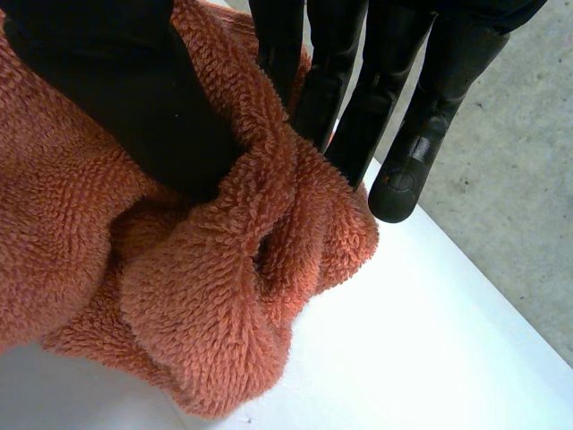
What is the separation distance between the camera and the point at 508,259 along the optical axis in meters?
0.540

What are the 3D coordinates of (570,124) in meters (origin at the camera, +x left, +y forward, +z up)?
(-0.393, 0.478, 0.119)

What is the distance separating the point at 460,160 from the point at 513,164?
71 millimetres

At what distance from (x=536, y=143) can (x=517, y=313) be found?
254 millimetres

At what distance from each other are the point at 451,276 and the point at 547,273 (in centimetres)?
18.0

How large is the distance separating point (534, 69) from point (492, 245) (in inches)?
10.19

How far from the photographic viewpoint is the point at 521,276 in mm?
535

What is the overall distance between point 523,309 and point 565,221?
0.146 m

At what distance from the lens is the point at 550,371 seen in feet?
1.506

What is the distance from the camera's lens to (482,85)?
52.1cm

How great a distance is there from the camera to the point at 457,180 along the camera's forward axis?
557mm

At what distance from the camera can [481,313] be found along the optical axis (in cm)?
44.1

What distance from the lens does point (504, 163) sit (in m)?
0.523

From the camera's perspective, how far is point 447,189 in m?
0.568

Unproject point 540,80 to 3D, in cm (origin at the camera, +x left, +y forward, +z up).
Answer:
(-35.8, 48.7, 18.4)

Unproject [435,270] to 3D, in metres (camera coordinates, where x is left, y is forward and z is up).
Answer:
(-0.190, 0.438, -0.073)

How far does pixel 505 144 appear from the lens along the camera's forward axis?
1.702 feet

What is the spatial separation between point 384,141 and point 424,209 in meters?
0.132
